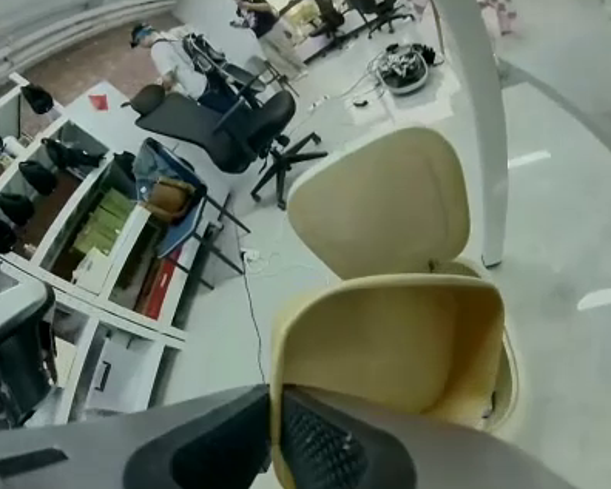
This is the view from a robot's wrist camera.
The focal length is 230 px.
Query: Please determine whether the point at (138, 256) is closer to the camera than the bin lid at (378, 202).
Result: Nope.
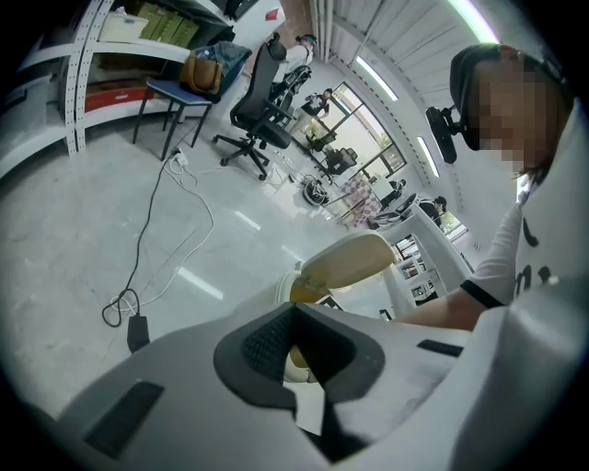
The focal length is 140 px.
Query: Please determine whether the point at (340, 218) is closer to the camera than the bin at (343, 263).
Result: Nope.
